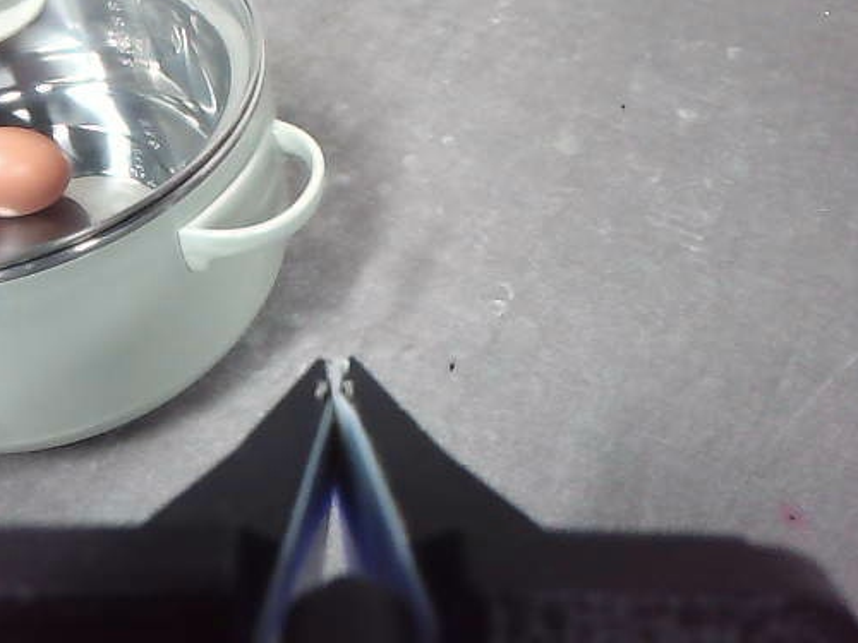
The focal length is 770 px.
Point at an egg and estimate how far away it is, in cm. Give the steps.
Pixel: (7, 170)
Opposite edges: (6, 127), (6, 218)
Size in pixels = 218 − 127 = 91 px
Actual size ≈ 4.3 cm
Depth = focal length × actual size / size in pixels = 770 × 4.3 / 91 = 36.4 cm
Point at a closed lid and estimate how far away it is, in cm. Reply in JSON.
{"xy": [83, 26], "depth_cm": 41.1}
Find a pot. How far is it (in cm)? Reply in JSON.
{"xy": [83, 316], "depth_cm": 28.3}
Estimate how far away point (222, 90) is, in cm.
35.6
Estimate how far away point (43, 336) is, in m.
0.280
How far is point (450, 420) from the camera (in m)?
0.367
